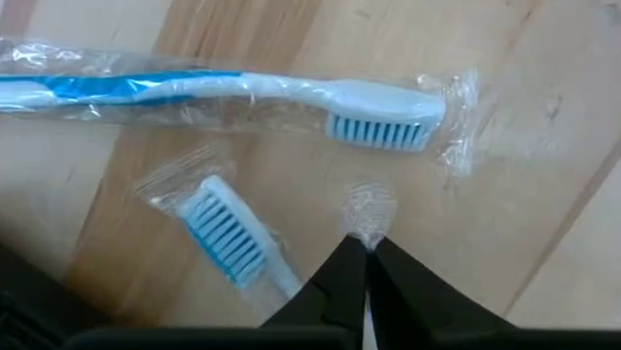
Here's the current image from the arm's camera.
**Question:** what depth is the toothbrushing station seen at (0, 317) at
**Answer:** Close to 115 millimeters.

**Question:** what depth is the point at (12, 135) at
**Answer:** Close to 123 millimeters.

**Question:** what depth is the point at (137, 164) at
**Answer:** Close to 121 millimeters.

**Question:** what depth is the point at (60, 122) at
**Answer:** Close to 121 millimeters.

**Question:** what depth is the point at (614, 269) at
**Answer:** Close to 111 millimeters.

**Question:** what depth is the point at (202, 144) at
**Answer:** Close to 117 millimeters.

